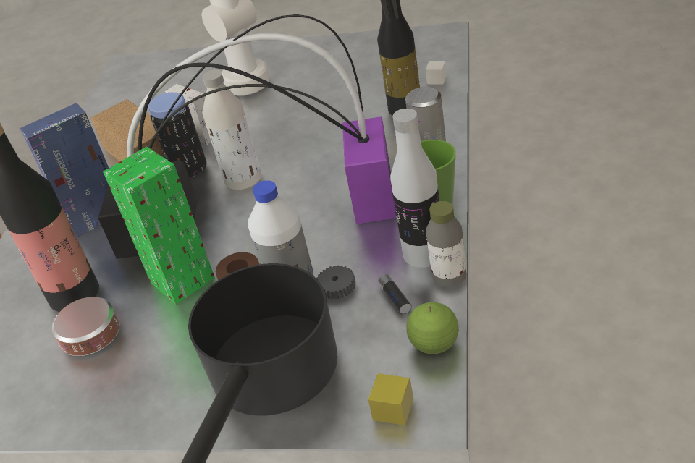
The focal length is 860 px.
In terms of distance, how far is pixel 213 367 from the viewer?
100.6cm

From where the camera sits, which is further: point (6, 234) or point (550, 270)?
point (550, 270)

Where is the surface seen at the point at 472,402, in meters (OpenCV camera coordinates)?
(0.265, 0.363, 1.833)

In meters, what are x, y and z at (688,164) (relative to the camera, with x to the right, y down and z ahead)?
(0.912, -0.179, 2.309)

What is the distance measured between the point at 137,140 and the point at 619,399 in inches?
42.96

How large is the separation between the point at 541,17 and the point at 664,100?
664 millimetres

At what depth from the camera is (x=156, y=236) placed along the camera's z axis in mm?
1143

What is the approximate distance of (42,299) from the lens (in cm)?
127.1

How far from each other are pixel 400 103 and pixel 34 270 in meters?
0.649

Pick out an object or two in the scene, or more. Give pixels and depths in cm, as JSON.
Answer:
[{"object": "gear", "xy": [337, 281], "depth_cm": 117.7}, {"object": "battery", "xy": [394, 294], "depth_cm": 113.7}]

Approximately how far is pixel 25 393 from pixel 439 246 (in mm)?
573

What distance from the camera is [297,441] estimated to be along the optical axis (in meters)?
1.004

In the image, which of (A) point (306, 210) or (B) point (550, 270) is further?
(B) point (550, 270)

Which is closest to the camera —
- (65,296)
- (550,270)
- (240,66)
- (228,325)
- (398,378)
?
(398,378)

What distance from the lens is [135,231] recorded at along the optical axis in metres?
1.168

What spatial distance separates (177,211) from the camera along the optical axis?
3.771 feet

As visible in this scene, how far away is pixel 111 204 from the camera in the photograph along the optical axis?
1278mm

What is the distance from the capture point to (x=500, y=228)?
223.7 cm
